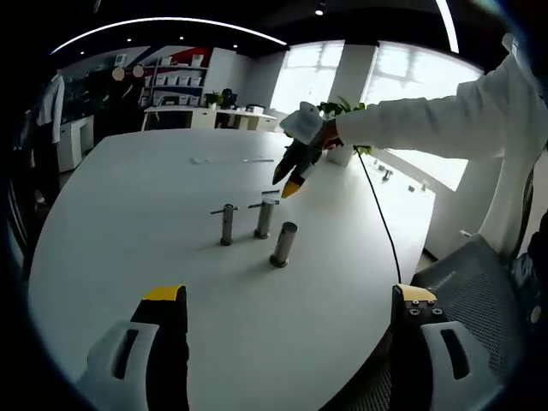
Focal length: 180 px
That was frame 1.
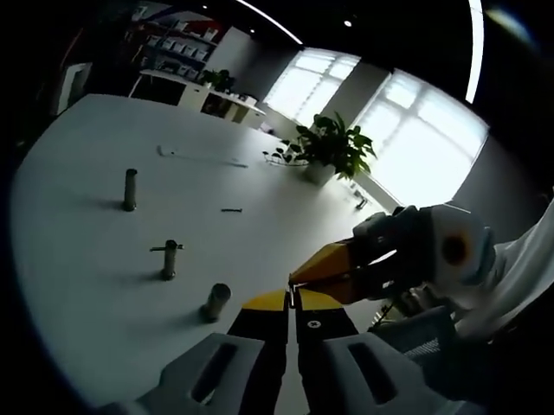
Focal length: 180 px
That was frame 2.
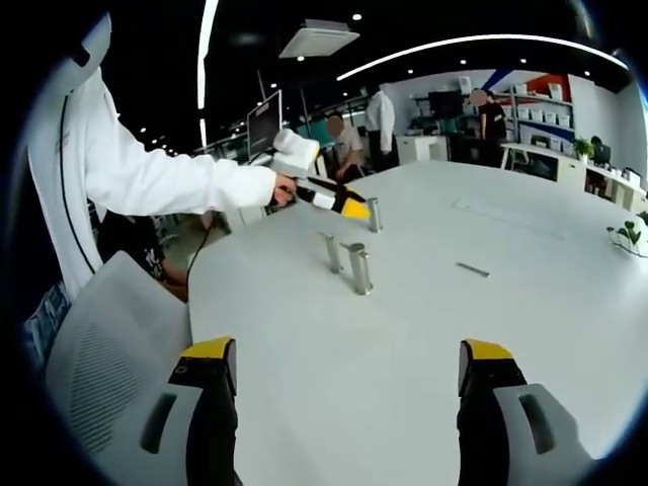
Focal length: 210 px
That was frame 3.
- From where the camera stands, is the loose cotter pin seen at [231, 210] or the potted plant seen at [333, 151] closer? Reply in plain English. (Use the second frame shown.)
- The nearer to the camera, of the loose cotter pin seen at [231, 210] and the potted plant seen at [333, 151], is the loose cotter pin.
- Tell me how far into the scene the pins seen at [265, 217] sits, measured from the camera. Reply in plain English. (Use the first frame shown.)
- The distance from the camera to the pins seen at [265, 217] comes out to 0.272 meters.
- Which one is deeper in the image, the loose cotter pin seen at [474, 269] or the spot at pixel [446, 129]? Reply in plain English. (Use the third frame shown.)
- Of the spot at pixel [446, 129] and the loose cotter pin seen at [474, 269], the more remote from the camera is the spot at pixel [446, 129].
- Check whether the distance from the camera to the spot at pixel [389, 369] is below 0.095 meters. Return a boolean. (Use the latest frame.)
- False
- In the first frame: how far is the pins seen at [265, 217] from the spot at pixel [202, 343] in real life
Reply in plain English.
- As the crow flies, the spot at pixel [202, 343] to the pins seen at [265, 217] is 0.194 meters.
